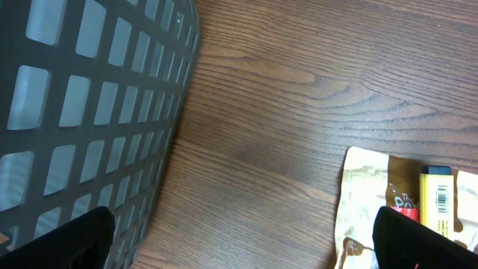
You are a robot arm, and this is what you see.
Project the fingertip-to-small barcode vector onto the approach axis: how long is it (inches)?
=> Looking down the gripper's axis, the fingertips are behind the small barcode by 4.1 inches.
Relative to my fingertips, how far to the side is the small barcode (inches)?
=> Measured sideways from the fingers, the position of the small barcode is 7.3 inches to the right.
